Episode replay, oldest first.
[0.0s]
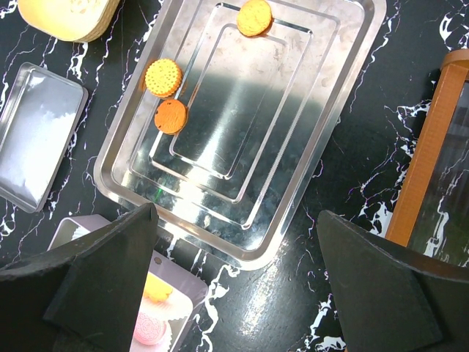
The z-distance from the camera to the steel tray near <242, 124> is 34.4 centimetres.
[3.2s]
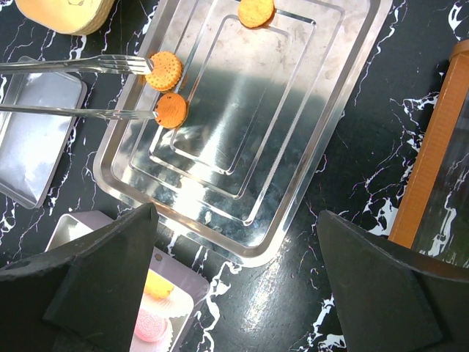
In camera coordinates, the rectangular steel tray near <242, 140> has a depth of 33.6 centimetres.
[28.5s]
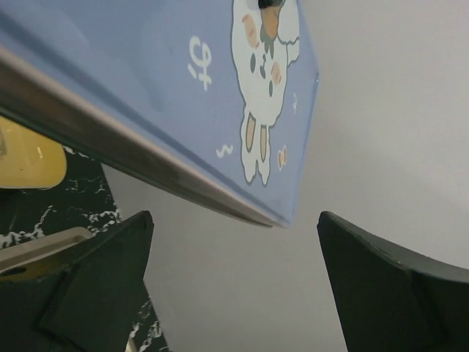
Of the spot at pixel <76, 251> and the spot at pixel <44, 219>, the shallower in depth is the spot at pixel <76, 251>.
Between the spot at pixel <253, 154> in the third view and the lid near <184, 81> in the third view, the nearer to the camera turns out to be the lid near <184, 81> in the third view.
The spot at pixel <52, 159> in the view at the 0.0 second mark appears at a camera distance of 40.1 centimetres.
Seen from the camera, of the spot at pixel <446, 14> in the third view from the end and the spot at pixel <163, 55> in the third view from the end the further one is the spot at pixel <163, 55> in the third view from the end.
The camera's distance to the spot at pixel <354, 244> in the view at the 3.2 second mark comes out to 10.0 centimetres.
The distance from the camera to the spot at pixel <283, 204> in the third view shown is 14.2 centimetres.
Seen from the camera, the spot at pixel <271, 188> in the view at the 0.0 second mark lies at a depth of 33.3 centimetres.
